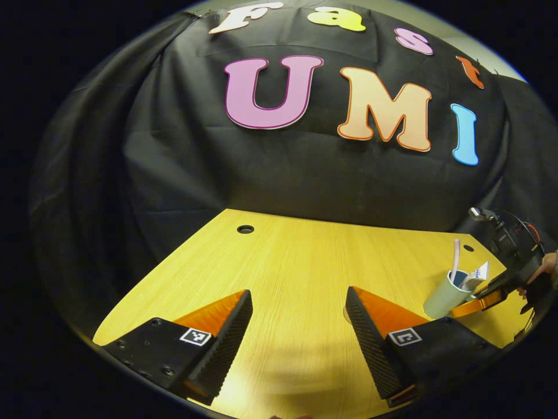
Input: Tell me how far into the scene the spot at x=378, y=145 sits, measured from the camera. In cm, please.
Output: 49.0 cm.
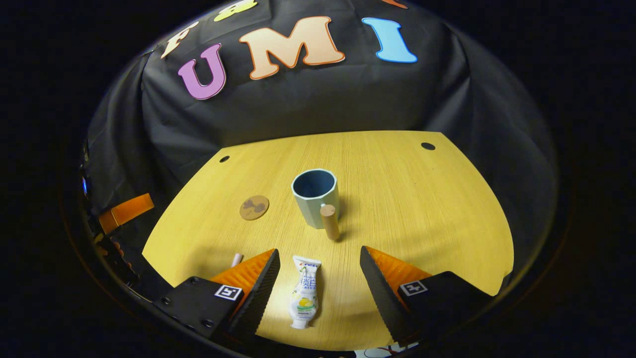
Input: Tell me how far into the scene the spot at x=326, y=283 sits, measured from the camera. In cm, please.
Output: 20.9 cm.
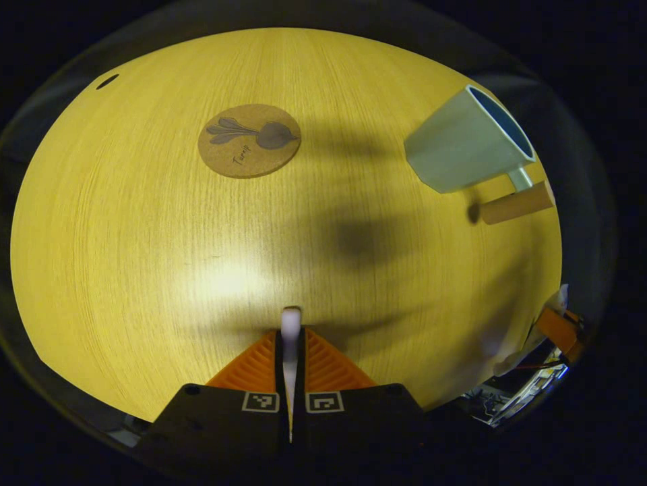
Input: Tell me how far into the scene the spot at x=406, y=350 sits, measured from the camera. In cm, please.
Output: 15.8 cm.
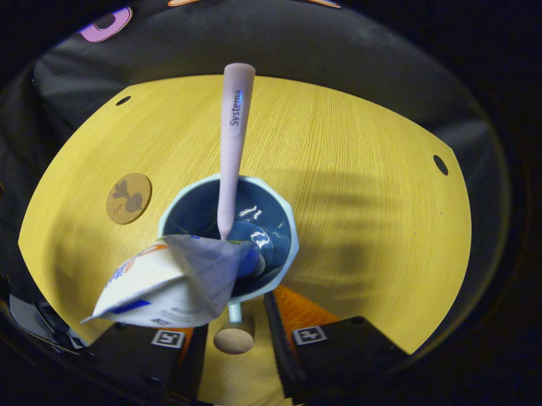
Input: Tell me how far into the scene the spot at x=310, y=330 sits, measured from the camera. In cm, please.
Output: 6.5 cm.
